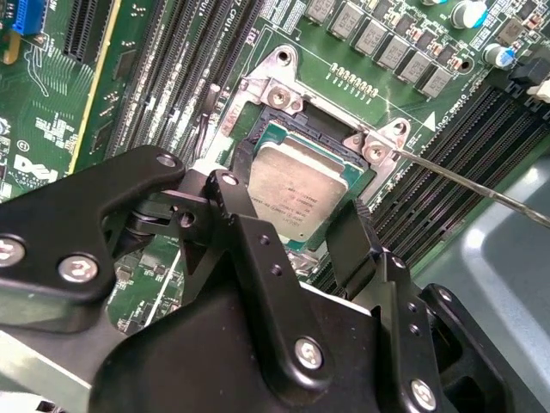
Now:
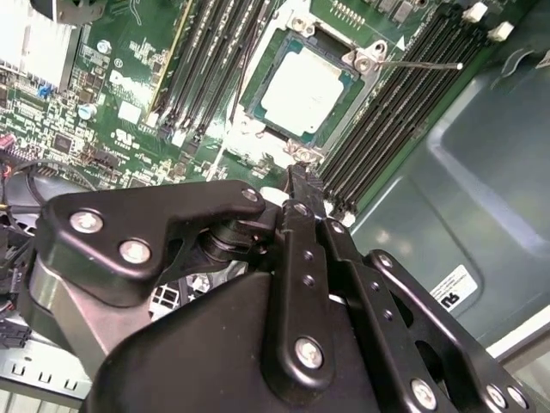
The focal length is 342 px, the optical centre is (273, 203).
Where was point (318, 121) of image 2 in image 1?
[310, 229]
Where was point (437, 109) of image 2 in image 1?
[478, 206]
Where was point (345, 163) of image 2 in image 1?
hidden
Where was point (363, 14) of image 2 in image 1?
[375, 82]
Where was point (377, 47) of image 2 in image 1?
[396, 127]
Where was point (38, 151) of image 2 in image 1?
out of view
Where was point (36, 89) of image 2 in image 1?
out of view
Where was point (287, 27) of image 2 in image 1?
[262, 102]
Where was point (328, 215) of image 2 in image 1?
hidden
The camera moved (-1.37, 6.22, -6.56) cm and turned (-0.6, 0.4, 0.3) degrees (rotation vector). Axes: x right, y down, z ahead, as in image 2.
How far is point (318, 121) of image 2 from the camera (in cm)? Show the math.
In image 1: (310, 229)
Lens distortion: small
With the camera's turn undone = (310, 229) rotated by (0.6, -0.4, -0.3) degrees = (308, 225)
Parallax in y = 225 - 121 = 104 px
Pixels from centre = 225 - 203 = 22 px
Depth = (focal length * move down - pixels from centre * move ahead) / parallax = (342 * 6.22 - 22 * (-6.56)) / 104 = (2127.24 - (-144.32)) / 104 = 2271.56 / 104 = 21.8 cm
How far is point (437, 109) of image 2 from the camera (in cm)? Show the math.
In image 1: (478, 206)
Lens distortion: small
With the camera's turn undone = (478, 206) rotated by (0.6, -0.4, -0.3) degrees = (475, 201)
Parallax in y = 201 - 109 = 92 px
Pixels from centre = 201 - 203 = -2 px
Depth = (focal length * move down - pixels from centre * move ahead) / parallax = (342 * 6.22 - (-2) * (-6.56)) / 92 = (2127.24 - 13.12) / 92 = 2114.12 / 92 = 23.0 cm
